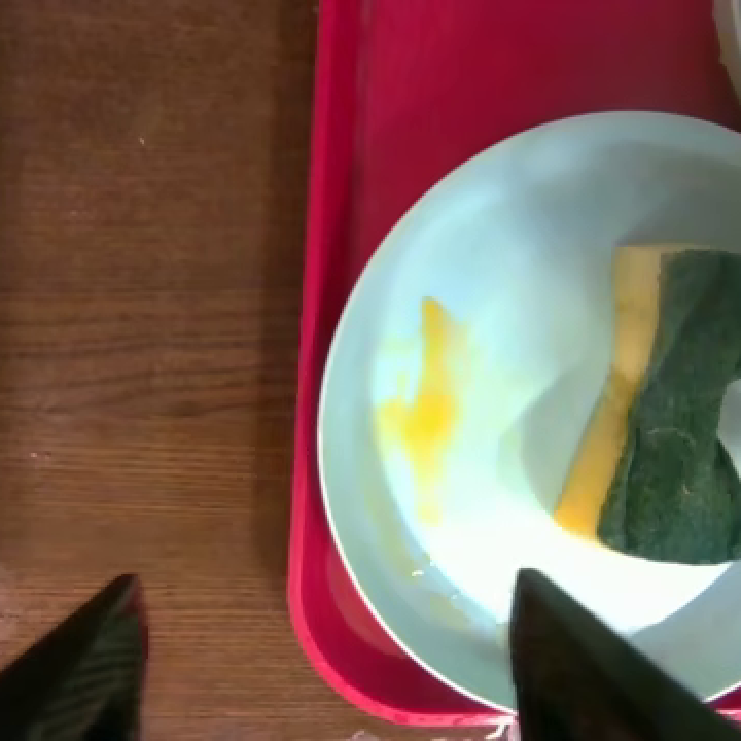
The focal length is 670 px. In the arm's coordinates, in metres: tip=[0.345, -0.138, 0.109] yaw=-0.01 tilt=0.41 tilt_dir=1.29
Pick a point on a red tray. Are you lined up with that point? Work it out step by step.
Red tray: at (447, 73)
Going straight down, the gripper lands at: (289, 458)
Error right in the image ≈ 0.048 m
Error up in the image ≈ 0.119 m
Image right, in the arm's axes = (cos(yaw), sin(yaw)) = (cos(-0.01), sin(-0.01)) = (1.000, -0.010)
Image up, in the arm's axes = (-sin(yaw), cos(yaw)) = (0.010, 1.000)
Move = error right * image right + error up * image up = 0.048 * (1.000, -0.010) + 0.119 * (0.010, 1.000) = (0.049, 0.119) m
New position = tip + move = (0.345, -0.138) + (0.049, 0.119) = (0.394, -0.019) m
Length of the move = sqrt(0.049^2 + 0.119^2) = 0.129 m
Lined up (within 0.02 m)? 0.129 >= 0.02, so no
